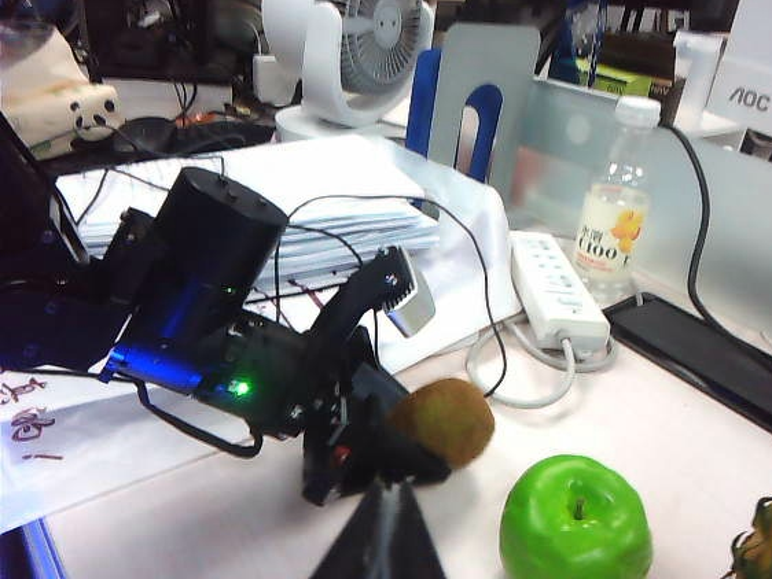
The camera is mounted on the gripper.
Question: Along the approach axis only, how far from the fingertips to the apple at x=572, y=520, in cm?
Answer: 13.6 centimeters.

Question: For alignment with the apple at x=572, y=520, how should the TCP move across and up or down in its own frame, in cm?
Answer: Right by 6.8 centimeters, down by 19.9 centimeters.

